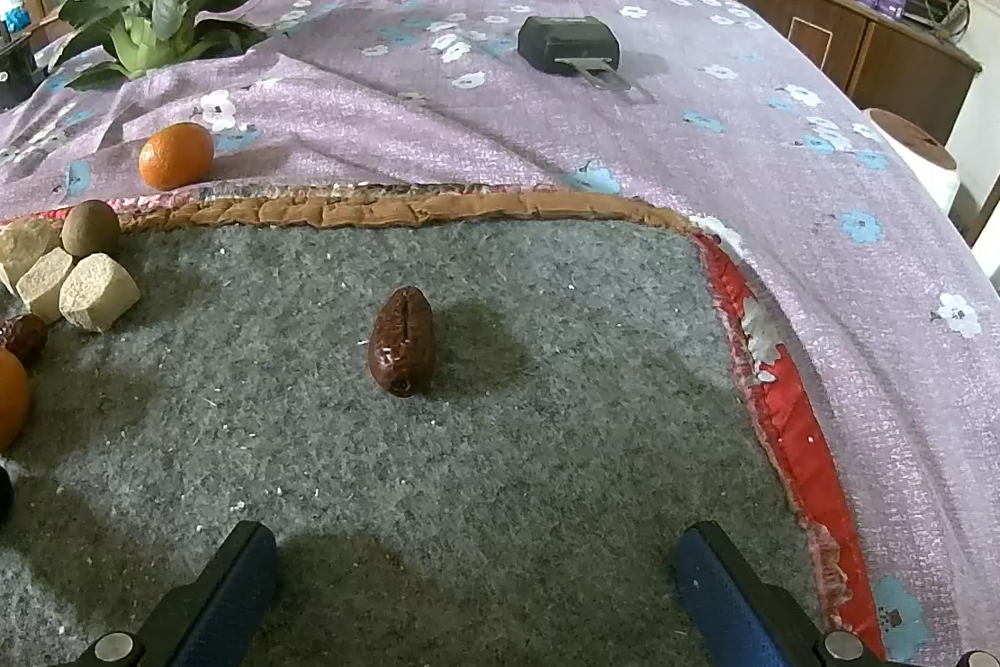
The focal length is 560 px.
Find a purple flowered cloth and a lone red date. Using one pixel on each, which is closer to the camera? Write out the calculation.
Purple flowered cloth: at (734, 121), depth: about 24.4 cm
Lone red date: at (403, 338), depth: about 13.1 cm
Depths: 13.1 < 24.4
Answer: lone red date
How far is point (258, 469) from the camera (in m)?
0.127
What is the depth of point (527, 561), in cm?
11.3
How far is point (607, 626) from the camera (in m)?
0.103
